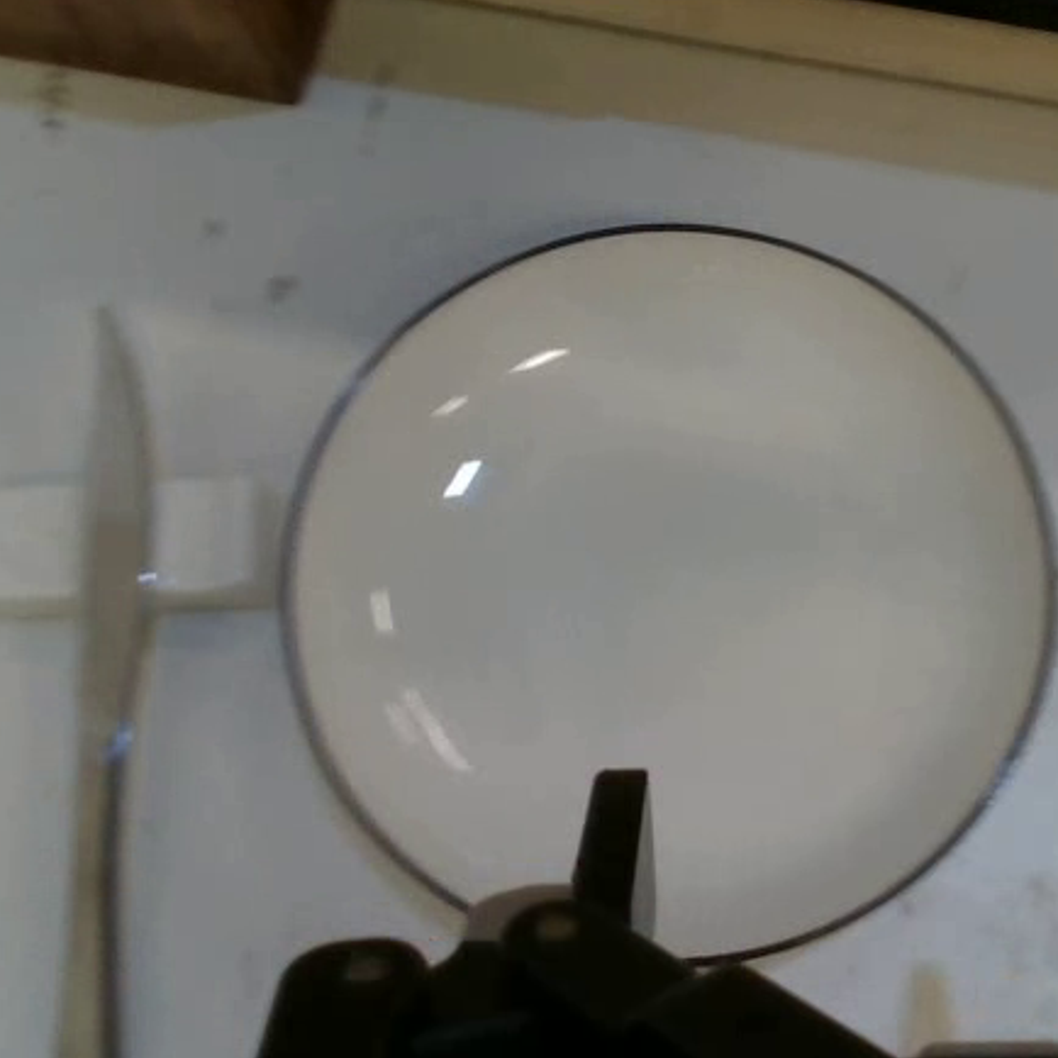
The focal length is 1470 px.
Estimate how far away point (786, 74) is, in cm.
42.6
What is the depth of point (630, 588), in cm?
37.9
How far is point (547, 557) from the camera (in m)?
0.381
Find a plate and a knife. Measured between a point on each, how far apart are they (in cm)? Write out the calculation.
Plate: pixel (671, 503), depth: about 38.5 cm
Knife: pixel (113, 625), depth: about 38.2 cm
Gap in the image plane: about 14.7 cm
Depth gap = 38.5 - 38.2 = 0.3 cm
Distance = sqrt(gap in the image plane^2 + depth gap^2) = sqrt(14.7^2 + 0.3^2) = 14.7 cm
